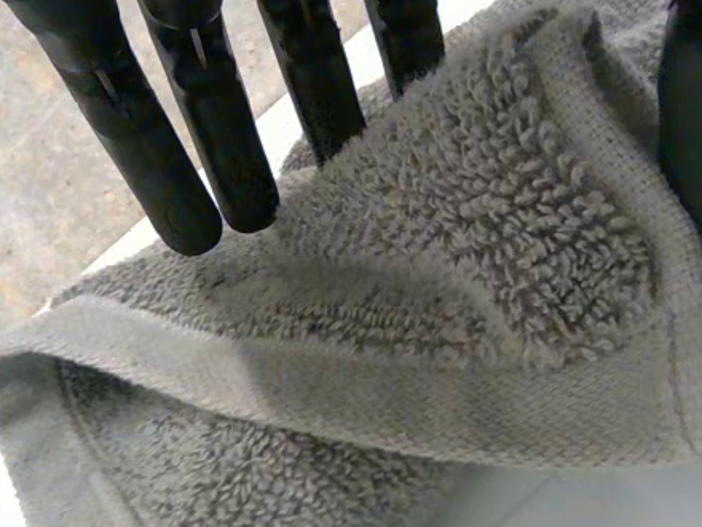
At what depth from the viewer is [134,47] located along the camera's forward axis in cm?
56.4

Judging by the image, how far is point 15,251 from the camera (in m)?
0.59

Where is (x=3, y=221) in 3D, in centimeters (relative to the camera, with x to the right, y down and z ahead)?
(-31.1, -3.8, 57.9)

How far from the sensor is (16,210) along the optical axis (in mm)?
580

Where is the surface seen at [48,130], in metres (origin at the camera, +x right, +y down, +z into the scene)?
(-0.265, -0.117, 0.568)

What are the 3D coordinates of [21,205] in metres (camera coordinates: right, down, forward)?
(-0.295, -0.052, 0.579)

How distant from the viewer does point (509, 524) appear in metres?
0.12

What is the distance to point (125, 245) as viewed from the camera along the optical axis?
575 mm

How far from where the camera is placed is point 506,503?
12.2 cm

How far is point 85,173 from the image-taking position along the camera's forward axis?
1.927 ft

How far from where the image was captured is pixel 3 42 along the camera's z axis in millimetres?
538

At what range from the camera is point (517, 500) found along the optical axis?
122mm
